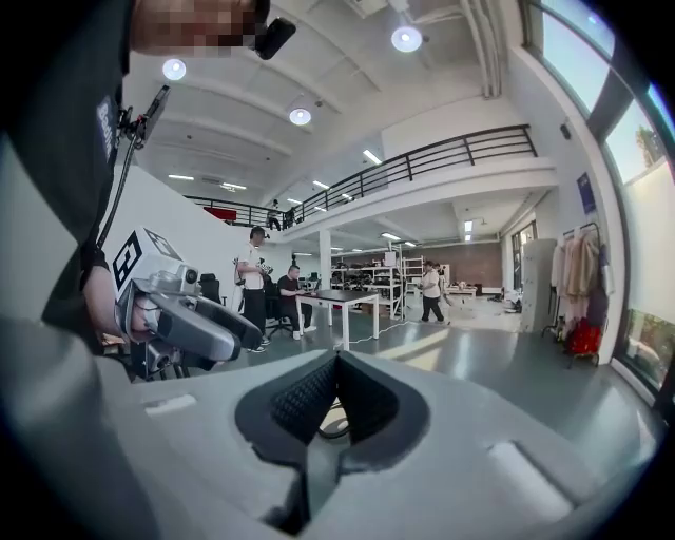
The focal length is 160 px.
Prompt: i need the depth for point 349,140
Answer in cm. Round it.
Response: 377 cm.

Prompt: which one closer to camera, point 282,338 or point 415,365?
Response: Point 415,365.

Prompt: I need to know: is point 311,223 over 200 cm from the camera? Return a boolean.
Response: True

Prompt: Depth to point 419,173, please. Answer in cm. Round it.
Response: 275 cm.

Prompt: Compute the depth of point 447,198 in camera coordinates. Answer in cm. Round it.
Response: 234 cm.

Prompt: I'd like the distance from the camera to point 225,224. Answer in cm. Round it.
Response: 335 cm.

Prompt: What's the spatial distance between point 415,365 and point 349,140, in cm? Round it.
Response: 522 cm.

